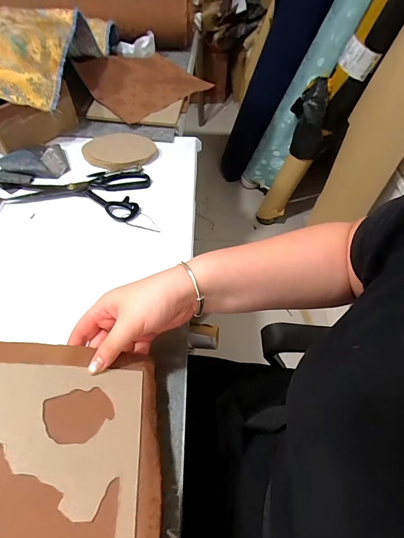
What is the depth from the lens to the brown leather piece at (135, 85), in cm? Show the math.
Edge pixels: (88, 91), (214, 85)
Real span across the view ≈ 29.9 cm
Apparent span = √((214 - 88)² + (91 - 85)²) = 126 px
Focal length ≈ 320 px
Depth = focal length × real span / apparent span = 320 × 29.9 / 126 = 75.9 cm
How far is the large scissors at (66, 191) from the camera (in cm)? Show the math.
Edge pixels: (3, 199), (149, 187)
Real span across the view ≈ 25.8 cm
Apparent span = √((149 - 3)² + (199 - 187)²) = 146 px
Depth = focal length × real span / apparent span = 320 × 25.8 / 146 = 56.5 cm
